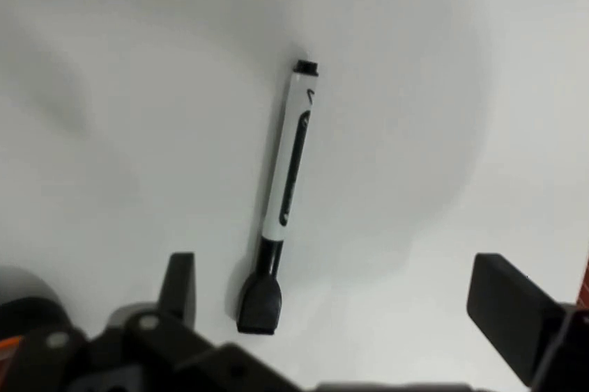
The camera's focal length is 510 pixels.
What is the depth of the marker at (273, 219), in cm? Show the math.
True size ≈ 12.0 cm
Edge pixels: (255, 333), (299, 61)
Size in pixels = √((299 − 255)² + (333 − 61)²) = 276 px
Distance from the camera = focal length × true size ÷ size in pixels = 510 × 12.0 ÷ 276 = 22.2 cm
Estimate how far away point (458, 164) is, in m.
0.23
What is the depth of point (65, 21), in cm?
18.6
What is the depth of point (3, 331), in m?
0.21
